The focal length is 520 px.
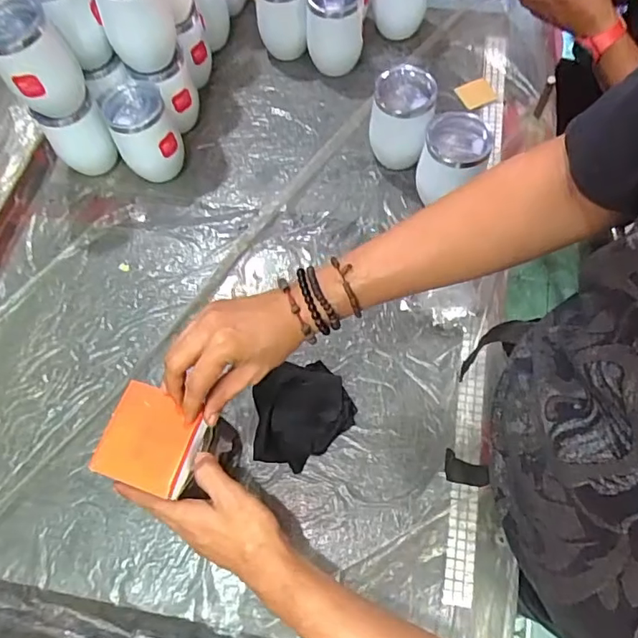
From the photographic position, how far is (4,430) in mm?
624

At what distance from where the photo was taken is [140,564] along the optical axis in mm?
556

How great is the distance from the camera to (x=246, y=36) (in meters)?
0.90

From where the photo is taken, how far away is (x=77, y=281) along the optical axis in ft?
2.33

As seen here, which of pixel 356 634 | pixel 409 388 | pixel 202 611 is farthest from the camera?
pixel 409 388

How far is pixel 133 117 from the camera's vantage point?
684 mm

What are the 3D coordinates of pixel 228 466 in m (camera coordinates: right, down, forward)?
(-0.104, 0.169, 0.591)

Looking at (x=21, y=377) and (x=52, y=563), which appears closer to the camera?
(x=52, y=563)

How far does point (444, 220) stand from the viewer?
0.42m

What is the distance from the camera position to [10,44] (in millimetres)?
580

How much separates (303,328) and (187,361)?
0.345 ft

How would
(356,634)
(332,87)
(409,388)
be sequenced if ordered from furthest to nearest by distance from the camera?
(332,87), (409,388), (356,634)

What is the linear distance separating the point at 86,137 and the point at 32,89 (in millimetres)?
104

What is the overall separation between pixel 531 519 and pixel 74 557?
0.48 metres

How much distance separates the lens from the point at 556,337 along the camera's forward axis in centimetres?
38.7

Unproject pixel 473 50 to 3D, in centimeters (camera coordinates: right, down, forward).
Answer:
(25.0, -43.5, 83.5)

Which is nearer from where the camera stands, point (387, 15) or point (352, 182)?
point (352, 182)

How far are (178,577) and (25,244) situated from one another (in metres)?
0.50

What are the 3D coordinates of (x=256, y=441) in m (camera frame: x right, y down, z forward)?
(-0.072, 0.140, 0.589)

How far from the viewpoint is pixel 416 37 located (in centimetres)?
86.8

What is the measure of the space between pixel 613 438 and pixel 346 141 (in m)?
0.62

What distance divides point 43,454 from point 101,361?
0.13 meters
